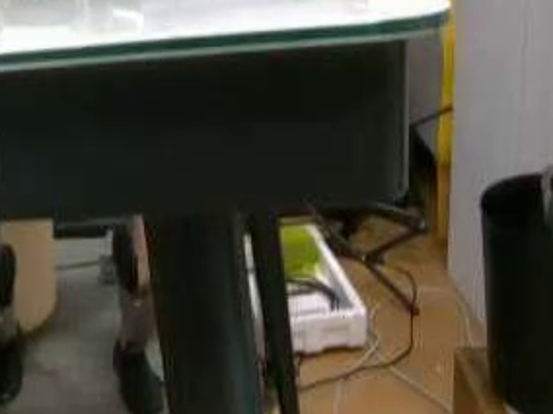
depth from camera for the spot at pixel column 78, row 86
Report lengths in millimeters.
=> About 205 mm.
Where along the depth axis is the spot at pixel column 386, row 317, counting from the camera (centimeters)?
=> Looks like 170.3 cm.
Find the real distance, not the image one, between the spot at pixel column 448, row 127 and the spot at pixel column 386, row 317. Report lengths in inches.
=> Around 18.7 in, point to point.
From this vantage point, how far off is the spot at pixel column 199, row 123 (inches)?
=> About 8.3 in from the camera.
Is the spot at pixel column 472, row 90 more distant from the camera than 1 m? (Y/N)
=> Y
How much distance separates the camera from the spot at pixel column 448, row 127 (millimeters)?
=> 1879 mm from the camera.
